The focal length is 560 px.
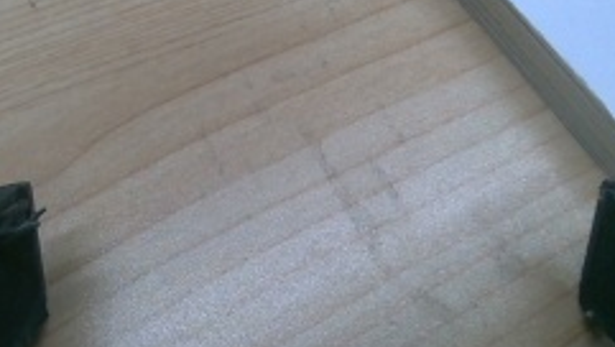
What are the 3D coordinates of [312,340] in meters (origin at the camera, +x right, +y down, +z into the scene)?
(0.001, 0.029, 0.095)

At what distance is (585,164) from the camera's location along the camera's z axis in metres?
0.11

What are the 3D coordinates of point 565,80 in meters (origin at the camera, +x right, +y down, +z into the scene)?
(0.049, -0.018, 0.112)

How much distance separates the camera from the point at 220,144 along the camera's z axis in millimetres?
110

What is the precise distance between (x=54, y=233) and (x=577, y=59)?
0.344 feet

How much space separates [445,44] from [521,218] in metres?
0.04

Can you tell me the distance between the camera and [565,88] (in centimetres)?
11.3

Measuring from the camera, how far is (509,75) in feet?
0.40

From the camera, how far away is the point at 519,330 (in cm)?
9.9

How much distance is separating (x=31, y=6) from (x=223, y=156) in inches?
2.36

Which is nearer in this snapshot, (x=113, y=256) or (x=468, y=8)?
(x=113, y=256)

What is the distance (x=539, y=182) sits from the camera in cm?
11.2

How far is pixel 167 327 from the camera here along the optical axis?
9.4 centimetres

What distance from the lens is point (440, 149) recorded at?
114 millimetres

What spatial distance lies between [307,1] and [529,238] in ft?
0.23

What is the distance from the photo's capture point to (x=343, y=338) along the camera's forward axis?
0.10 m

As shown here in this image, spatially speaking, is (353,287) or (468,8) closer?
(353,287)

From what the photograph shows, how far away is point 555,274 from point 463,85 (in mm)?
42

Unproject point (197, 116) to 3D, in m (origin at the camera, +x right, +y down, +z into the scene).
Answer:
(-0.023, -0.012, 0.113)

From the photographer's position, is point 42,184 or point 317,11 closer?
point 42,184
